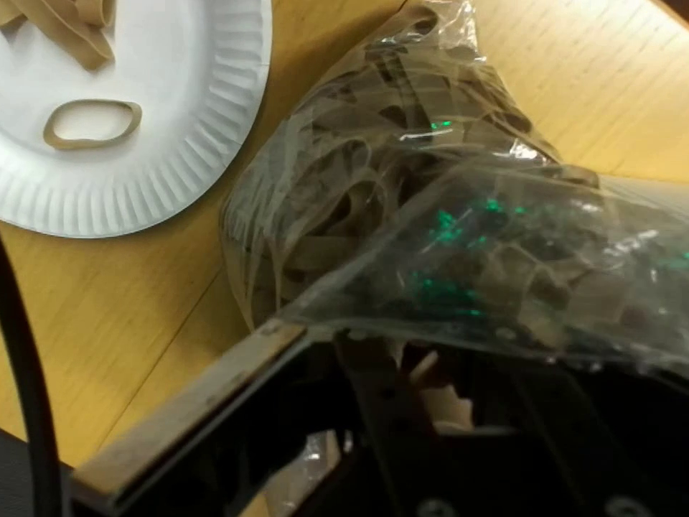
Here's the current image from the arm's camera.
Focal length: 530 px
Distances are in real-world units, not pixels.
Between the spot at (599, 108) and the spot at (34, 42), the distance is 29.8 centimetres.
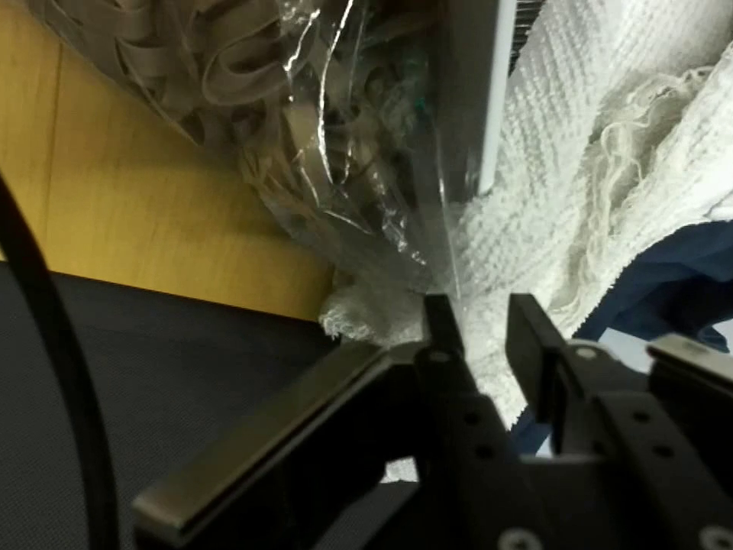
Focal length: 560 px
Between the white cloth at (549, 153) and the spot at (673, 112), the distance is 7.7 centimetres.
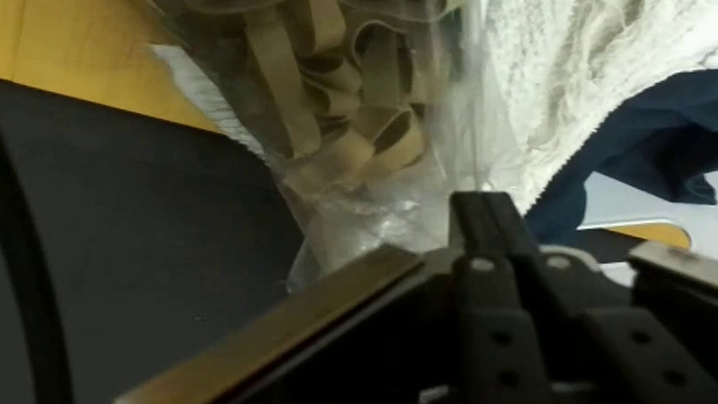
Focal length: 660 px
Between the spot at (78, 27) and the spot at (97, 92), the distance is 5.4 centimetres.
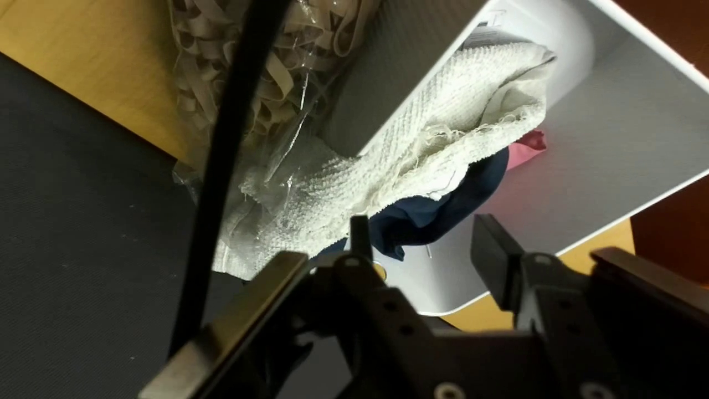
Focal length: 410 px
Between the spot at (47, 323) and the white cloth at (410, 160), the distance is 44.9 centimetres.
